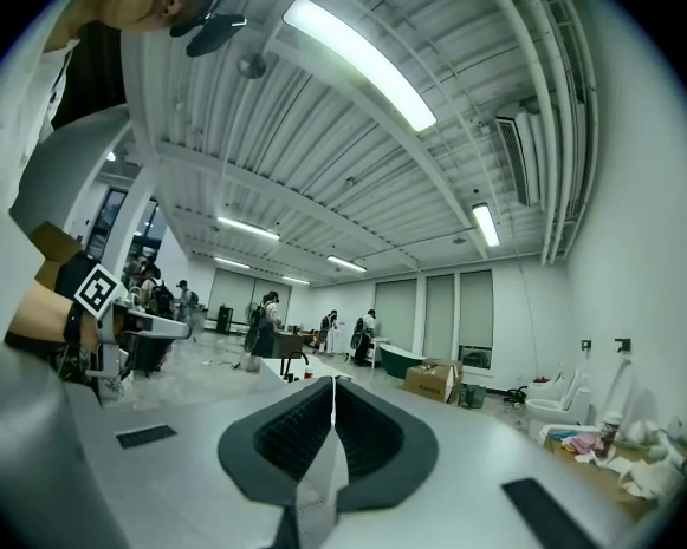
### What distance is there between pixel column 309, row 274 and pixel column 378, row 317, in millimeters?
They're about 2704 mm apart.

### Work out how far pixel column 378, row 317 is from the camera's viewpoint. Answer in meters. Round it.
It's about 5.56 m away.

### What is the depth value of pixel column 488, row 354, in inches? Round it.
The depth is 117 in.

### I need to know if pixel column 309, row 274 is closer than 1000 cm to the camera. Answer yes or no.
Yes

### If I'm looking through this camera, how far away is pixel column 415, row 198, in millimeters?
The camera is 2401 mm from pixel column 415, row 198.

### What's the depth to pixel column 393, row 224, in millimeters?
The depth is 3128 mm.

